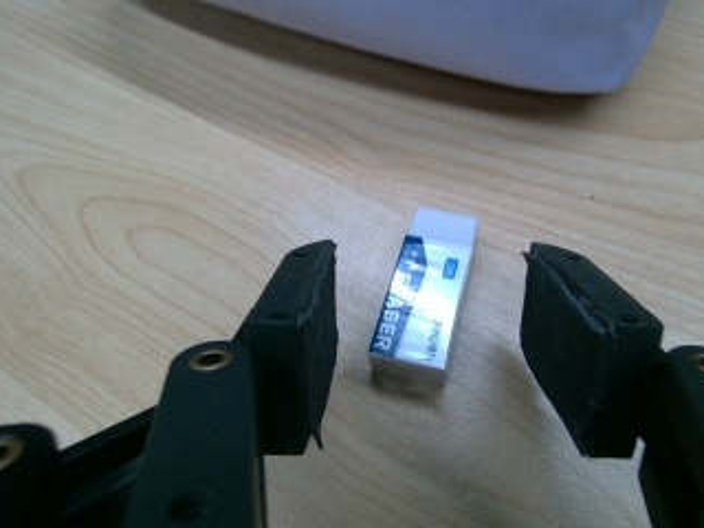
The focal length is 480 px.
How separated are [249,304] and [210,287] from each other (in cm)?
1.3

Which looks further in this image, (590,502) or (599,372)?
(590,502)

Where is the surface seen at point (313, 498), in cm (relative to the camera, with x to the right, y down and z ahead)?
(-0.8, 5.0, 10.1)

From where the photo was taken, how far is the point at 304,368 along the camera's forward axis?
0.242 feet

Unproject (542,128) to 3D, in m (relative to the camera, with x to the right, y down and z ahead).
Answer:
(0.062, -0.044, 0.150)

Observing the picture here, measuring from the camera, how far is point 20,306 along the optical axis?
5.35 inches

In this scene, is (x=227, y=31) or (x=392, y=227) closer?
(x=392, y=227)

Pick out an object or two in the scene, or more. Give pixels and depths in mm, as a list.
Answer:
- blue printed sleeve (425, 298): 98 mm

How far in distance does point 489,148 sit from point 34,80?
0.572 ft

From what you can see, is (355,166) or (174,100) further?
(174,100)

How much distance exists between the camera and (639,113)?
0.149 m

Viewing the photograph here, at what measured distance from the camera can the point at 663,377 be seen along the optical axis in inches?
2.56

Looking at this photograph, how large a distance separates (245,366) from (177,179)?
0.340 ft

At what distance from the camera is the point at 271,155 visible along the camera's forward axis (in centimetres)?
15.6

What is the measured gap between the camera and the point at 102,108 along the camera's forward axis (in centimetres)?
17.8

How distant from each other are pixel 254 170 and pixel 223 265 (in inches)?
1.38

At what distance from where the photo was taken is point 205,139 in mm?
164

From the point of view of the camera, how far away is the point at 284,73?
0.584 ft
